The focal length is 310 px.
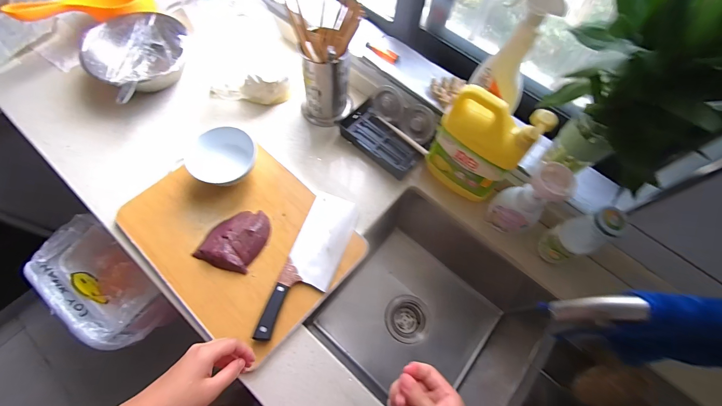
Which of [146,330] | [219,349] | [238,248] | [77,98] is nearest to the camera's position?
[219,349]

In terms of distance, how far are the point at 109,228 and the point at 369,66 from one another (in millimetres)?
618

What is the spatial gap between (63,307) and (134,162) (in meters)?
0.32

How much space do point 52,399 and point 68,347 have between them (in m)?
0.22

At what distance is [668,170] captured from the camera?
0.48 meters

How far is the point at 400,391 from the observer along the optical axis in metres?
0.33

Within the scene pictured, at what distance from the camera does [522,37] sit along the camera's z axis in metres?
0.47

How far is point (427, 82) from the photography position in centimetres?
66.5

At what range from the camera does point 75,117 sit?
2.327 feet

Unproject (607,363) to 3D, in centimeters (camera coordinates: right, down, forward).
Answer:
(39.1, 25.6, 49.2)

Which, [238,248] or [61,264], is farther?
[61,264]

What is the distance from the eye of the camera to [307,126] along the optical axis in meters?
0.71

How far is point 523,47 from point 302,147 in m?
0.44

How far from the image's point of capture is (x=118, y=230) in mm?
586

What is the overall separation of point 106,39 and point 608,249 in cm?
110.7

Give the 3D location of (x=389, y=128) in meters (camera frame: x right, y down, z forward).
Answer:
(0.064, -0.166, 0.687)

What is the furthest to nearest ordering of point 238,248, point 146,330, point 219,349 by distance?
point 146,330 > point 238,248 > point 219,349

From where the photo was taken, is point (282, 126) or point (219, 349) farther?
point (282, 126)

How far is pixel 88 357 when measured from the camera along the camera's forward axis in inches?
50.27

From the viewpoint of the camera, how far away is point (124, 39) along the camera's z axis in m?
0.70

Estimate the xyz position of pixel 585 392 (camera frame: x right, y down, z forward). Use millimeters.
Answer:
(388, 327, 534)

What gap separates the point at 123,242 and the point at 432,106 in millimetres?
662
